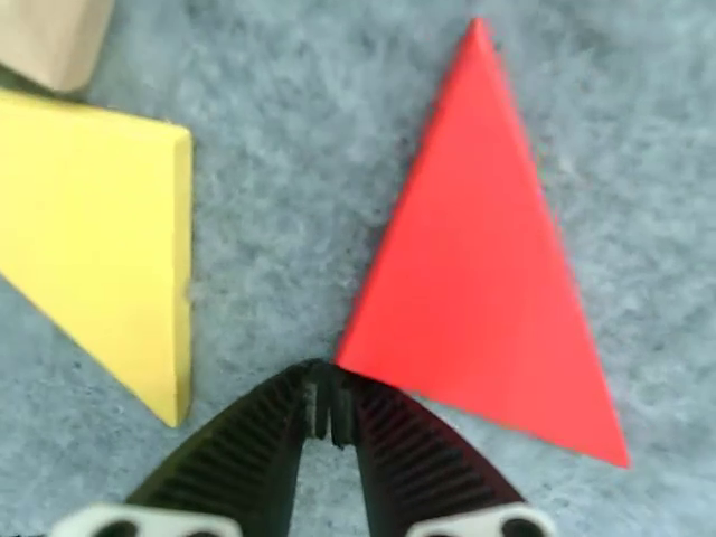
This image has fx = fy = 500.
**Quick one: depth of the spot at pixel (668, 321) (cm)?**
9.9 cm from the camera.

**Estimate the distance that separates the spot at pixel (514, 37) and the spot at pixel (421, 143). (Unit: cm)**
I'd say 2.1 cm.

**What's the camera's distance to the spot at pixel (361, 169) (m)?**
The spot at pixel (361, 169) sits about 0.090 m away.

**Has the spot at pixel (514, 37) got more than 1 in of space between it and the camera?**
yes

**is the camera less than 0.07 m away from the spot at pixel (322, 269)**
no

